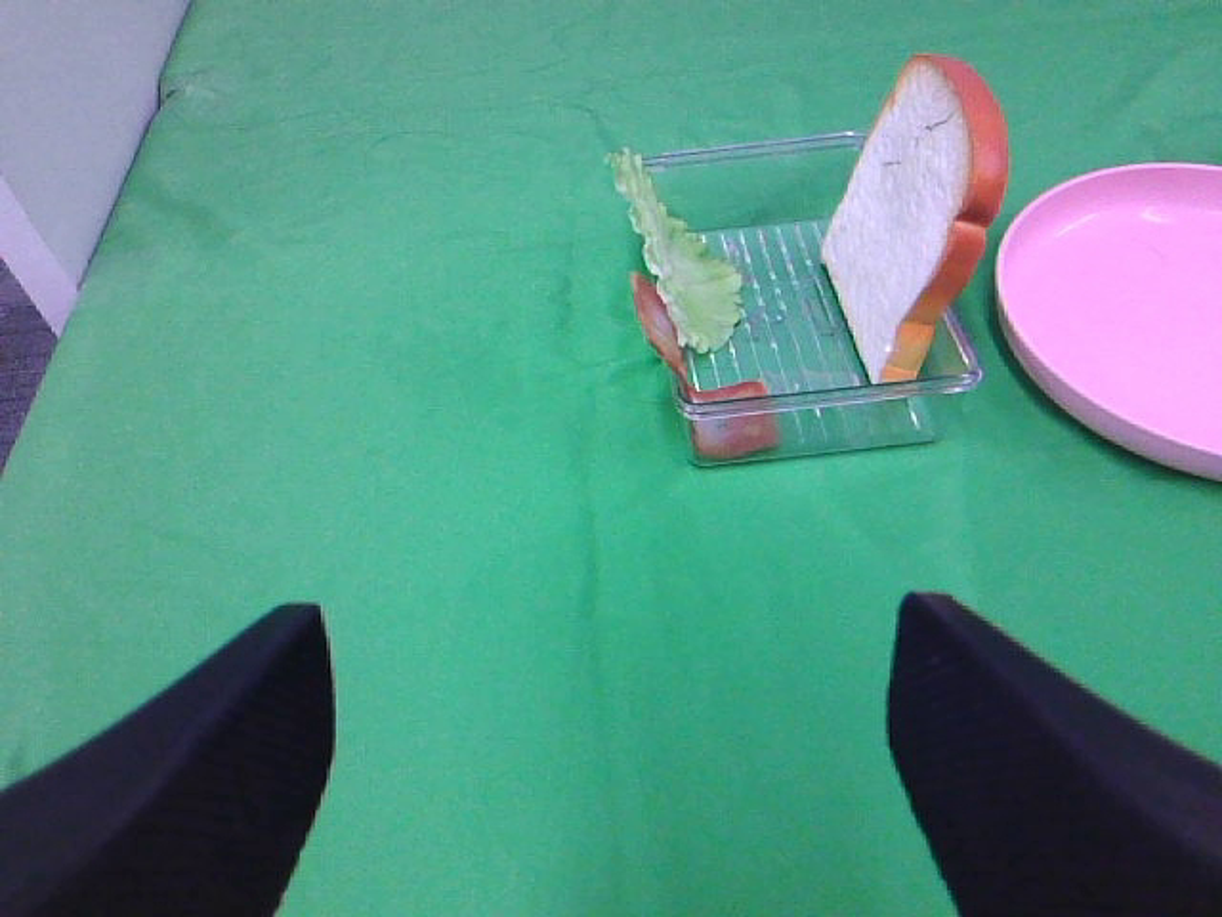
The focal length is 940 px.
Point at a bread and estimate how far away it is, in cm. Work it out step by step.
Position in the image: (913, 214)
Endpoints: (858, 350), (977, 75)
Size in the image = √((977 − 858)² + (350 − 75)²) = 300 px
True size ≈ 13.8 cm
Depth = focal length × true size / size in the image = 940 × 13.8 / 300 = 43.2 cm
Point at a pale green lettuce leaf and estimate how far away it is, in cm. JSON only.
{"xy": [697, 281], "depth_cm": 51.9}
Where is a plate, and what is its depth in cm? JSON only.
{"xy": [1110, 262], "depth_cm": 51.0}
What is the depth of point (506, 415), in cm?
47.3
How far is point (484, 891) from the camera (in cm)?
33.2
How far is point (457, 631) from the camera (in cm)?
39.7
